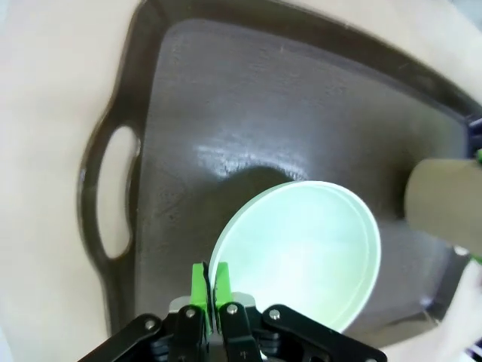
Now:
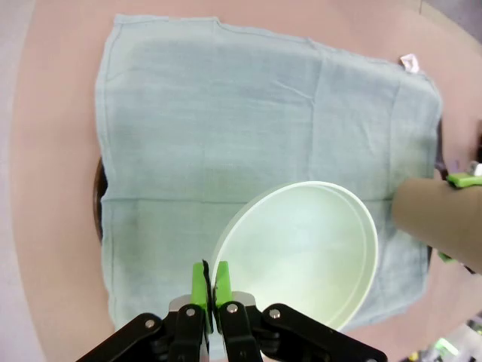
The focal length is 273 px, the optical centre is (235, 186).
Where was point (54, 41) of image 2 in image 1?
out of view
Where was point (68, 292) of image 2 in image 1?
[42, 299]
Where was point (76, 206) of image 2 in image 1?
[57, 192]
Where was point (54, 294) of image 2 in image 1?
[25, 299]
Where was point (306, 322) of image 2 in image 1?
on the gripper
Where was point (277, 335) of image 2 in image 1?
on the gripper
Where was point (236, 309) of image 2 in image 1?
on the gripper
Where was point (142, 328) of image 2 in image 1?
on the gripper
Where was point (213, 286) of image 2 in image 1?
on the gripper
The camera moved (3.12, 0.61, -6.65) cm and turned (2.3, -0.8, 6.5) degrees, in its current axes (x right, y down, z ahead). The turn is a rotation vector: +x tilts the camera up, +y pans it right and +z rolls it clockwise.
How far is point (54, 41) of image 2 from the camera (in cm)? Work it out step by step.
Same point in image 1: out of view, so can't triangulate
Depth by eye ~ 20.9 cm
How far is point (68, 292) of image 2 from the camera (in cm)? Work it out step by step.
Same point in image 1: (42, 299)
Lens distortion: too large to triangulate
Depth by eye ~ 23.7 cm
